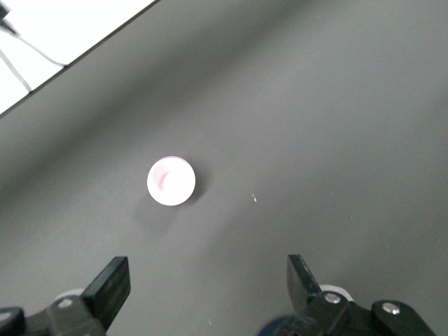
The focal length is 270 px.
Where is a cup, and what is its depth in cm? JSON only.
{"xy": [171, 181], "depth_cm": 47.1}
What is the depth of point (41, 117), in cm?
49.4
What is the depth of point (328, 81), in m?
0.60
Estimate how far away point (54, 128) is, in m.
0.49
